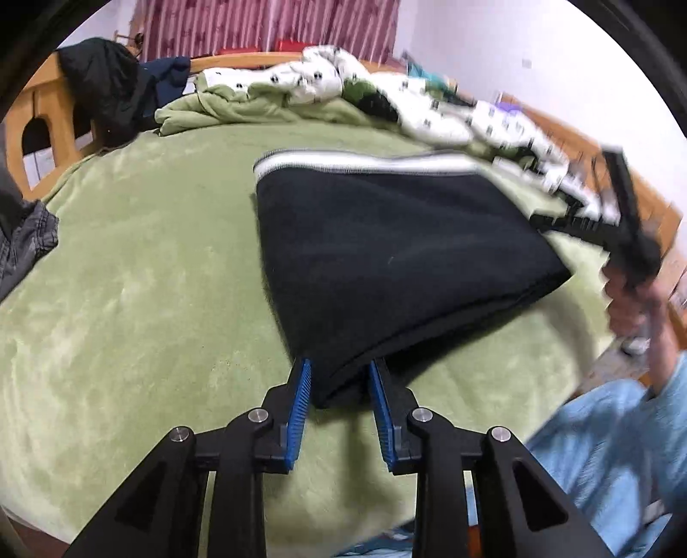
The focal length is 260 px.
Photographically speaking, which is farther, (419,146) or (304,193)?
(419,146)

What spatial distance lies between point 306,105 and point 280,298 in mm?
731

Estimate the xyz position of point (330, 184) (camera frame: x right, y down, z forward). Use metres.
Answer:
(-0.008, -0.113, 0.245)

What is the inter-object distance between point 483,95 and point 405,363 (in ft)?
6.543

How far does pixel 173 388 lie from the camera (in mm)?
135

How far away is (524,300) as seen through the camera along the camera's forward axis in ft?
0.661

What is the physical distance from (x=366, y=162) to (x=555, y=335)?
0.983 feet

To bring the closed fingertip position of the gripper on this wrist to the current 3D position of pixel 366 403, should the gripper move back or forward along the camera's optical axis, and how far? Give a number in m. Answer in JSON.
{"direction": "forward", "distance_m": 0.022}

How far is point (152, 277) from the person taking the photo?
19.3cm

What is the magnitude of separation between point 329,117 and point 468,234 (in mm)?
674

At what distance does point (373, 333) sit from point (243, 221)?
201 mm

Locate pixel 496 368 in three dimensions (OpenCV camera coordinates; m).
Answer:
(0.129, 0.057, 0.184)

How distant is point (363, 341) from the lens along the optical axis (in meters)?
0.140

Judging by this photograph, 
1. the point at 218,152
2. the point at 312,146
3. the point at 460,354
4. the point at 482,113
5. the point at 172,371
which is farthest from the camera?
the point at 482,113

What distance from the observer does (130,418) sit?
0.113 metres

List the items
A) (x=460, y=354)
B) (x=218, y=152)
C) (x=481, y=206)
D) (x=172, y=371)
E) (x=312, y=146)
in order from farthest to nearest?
(x=312, y=146) → (x=218, y=152) → (x=481, y=206) → (x=460, y=354) → (x=172, y=371)

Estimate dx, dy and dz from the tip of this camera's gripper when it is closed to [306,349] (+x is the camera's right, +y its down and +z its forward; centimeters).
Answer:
(-1.8, -0.6, 1.8)

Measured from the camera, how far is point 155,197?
0.955 feet

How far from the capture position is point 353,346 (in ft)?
0.455

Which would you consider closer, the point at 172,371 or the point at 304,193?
the point at 172,371

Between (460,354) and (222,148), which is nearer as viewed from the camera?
(460,354)

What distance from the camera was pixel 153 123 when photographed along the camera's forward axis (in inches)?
22.58

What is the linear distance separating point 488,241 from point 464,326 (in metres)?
0.100

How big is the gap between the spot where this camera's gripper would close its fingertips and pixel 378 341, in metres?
0.026

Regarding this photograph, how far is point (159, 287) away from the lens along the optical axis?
0.187m

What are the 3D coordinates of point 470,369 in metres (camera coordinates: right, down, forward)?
(0.101, 0.054, 0.180)

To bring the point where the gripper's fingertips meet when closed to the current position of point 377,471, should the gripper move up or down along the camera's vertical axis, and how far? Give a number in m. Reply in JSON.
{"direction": "down", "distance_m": 0.063}
